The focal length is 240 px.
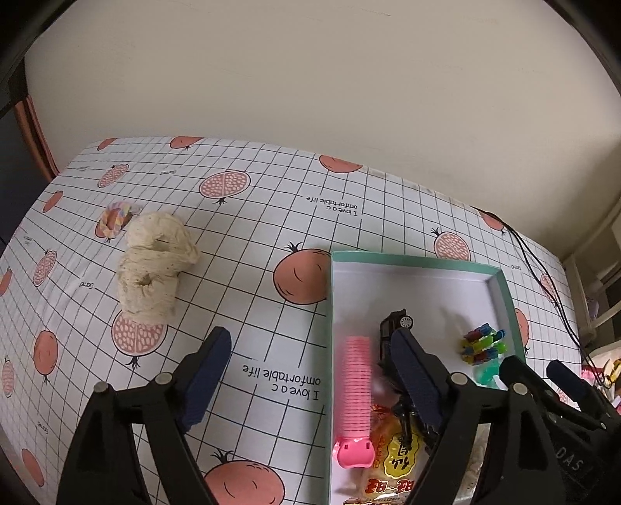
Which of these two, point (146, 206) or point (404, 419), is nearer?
point (404, 419)

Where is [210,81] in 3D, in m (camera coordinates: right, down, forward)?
(-0.182, -0.342, 0.313)

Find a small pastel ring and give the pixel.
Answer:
(117, 218)

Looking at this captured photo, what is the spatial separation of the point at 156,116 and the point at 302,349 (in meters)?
0.546

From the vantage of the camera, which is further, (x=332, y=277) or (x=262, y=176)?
(x=262, y=176)

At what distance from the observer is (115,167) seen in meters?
0.321

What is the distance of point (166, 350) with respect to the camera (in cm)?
18.2

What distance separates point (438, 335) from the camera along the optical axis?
0.212 metres

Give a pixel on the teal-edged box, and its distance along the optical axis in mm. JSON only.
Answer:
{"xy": [411, 263], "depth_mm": 234}

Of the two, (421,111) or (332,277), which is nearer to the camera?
(332,277)

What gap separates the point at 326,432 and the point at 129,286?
222 millimetres

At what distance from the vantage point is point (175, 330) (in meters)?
0.194

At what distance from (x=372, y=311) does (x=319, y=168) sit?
0.224m

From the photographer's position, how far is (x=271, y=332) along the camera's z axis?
20.5 cm

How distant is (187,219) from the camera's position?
0.865ft

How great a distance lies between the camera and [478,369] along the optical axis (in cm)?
19.3

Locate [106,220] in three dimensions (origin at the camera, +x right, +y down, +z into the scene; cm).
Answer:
(-29.0, -6.8, 24.6)

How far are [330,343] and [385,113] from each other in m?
0.343

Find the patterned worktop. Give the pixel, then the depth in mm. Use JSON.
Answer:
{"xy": [252, 218], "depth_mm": 272}

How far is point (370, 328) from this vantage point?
212mm
